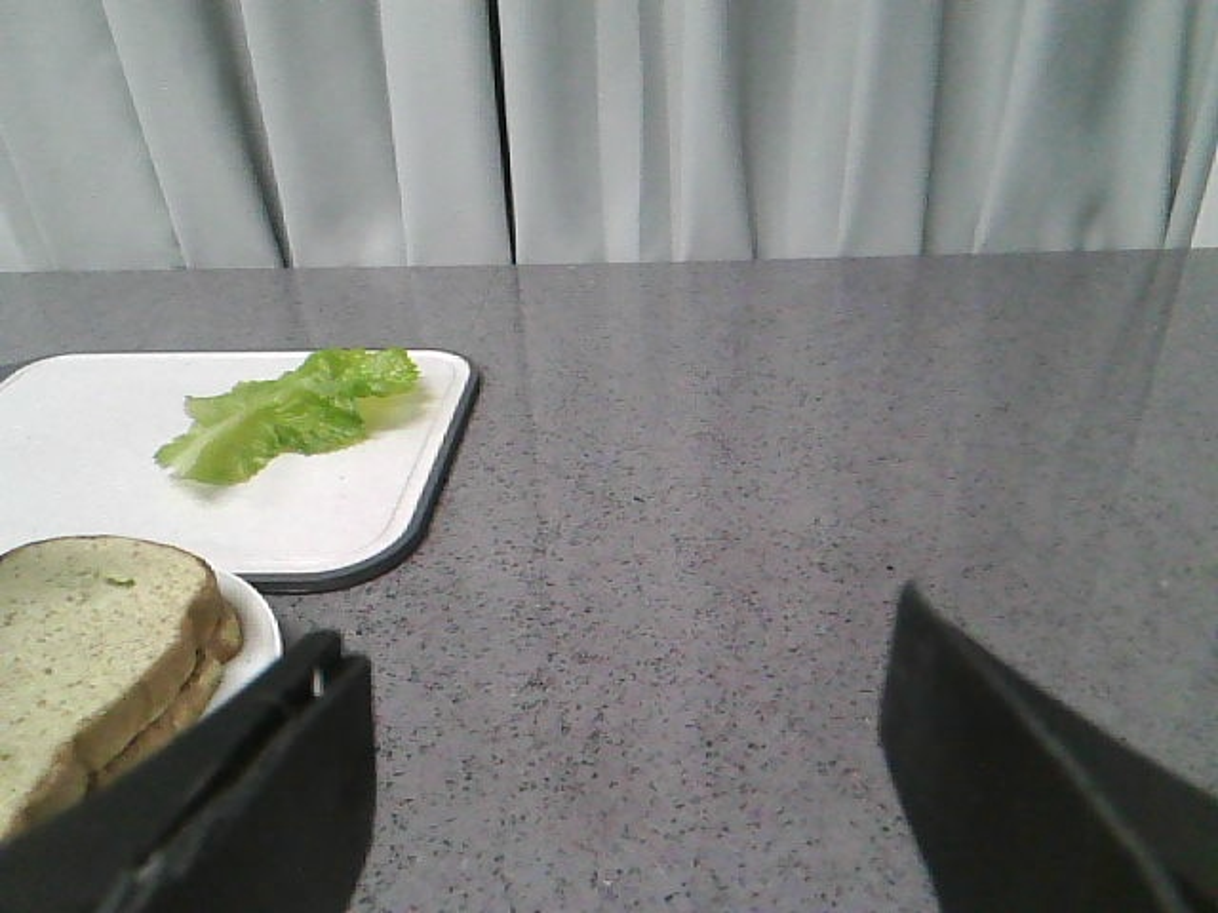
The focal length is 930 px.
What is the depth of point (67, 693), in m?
0.32
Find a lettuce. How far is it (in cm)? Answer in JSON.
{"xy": [286, 411], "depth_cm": 53.1}
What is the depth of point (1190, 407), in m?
0.54
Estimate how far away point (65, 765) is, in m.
0.30
